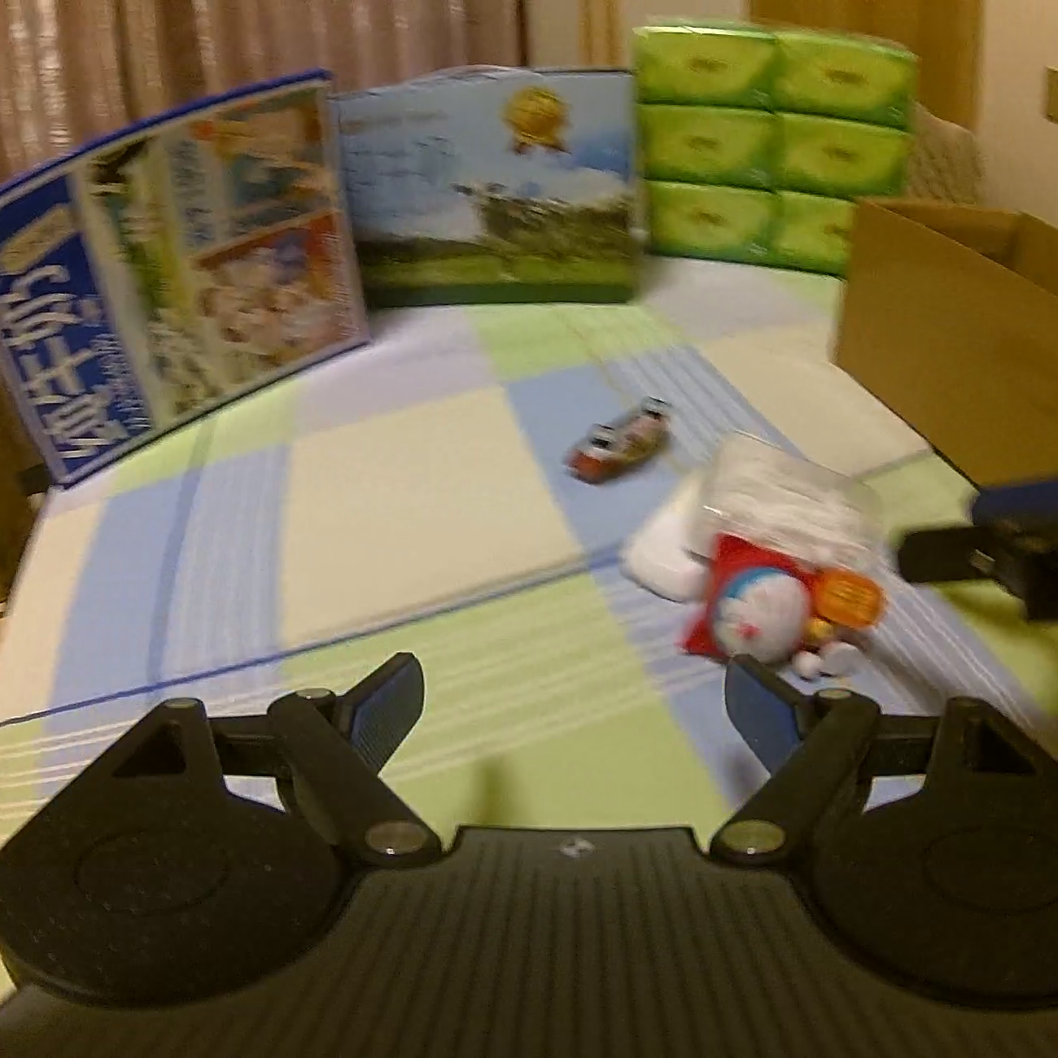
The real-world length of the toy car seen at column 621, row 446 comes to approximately 61 millimeters.
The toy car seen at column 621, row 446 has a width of 25 millimeters.
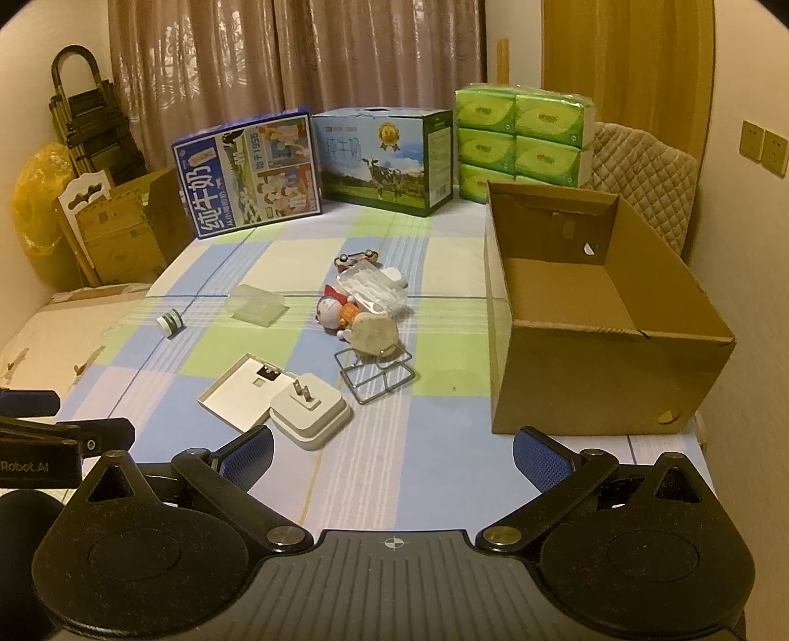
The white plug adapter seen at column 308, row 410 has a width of 63 millimeters.
